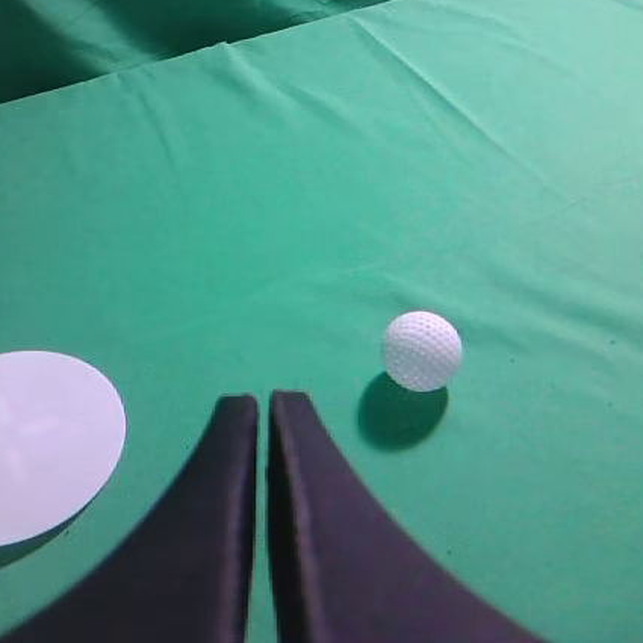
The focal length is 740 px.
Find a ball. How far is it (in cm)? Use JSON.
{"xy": [424, 351], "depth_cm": 36.1}
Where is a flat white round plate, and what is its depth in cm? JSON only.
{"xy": [5, 445], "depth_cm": 38.7}
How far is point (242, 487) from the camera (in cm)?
8.8
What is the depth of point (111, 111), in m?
0.679
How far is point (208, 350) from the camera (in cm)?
43.0
